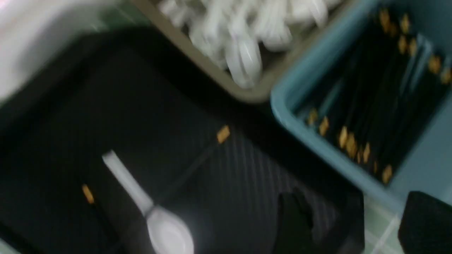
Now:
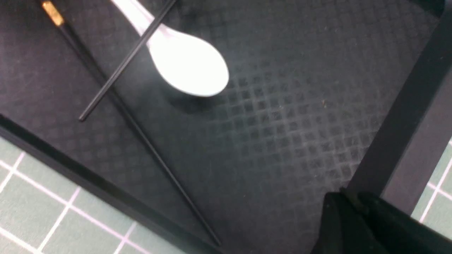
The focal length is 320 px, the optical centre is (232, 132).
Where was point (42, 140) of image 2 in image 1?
out of view
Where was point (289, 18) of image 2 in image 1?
[247, 210]
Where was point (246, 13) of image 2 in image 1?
[218, 205]
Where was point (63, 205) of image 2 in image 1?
out of view
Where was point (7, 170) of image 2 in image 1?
out of view
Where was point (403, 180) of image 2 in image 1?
out of view
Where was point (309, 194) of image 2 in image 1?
out of view
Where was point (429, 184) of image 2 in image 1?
out of view
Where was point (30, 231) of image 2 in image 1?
out of view
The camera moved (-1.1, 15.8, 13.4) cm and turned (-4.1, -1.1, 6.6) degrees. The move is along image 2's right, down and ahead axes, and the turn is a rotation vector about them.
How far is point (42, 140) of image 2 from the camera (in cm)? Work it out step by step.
In image 1: out of view, so can't triangulate
Estimated depth ≈ 23.6 cm
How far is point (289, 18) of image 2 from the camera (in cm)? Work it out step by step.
In image 1: (247, 210)
Lens distortion: small
Without the rotation = (247, 210) rotated by (4.1, 1.1, -6.6) degrees = (260, 184)
Parallax in y = 184 - 18 = 166 px
Pixels from centre = 184 - 132 = 52 px
Depth = (focal length * move down - pixels from centre * move ahead) / parallax = (320 * 15.8 - 52 * 13.4) / 166 = (5056 - 696.8) / 166 = 4359.2 / 166 = 26.3 cm
